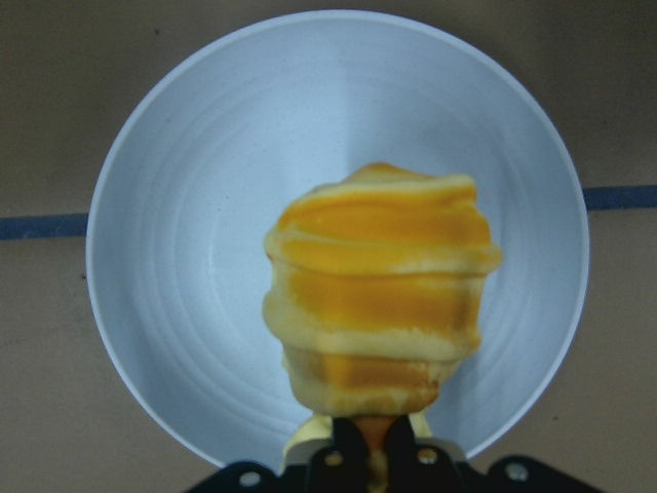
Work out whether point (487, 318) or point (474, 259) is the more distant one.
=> point (487, 318)
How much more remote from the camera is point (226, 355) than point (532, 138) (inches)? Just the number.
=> 1.4
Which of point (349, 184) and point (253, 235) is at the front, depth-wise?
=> point (349, 184)
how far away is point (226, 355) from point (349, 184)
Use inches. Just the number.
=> 5.0
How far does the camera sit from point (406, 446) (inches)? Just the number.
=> 4.7
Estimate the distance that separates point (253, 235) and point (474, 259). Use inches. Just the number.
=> 4.5
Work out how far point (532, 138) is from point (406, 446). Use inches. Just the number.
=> 4.9
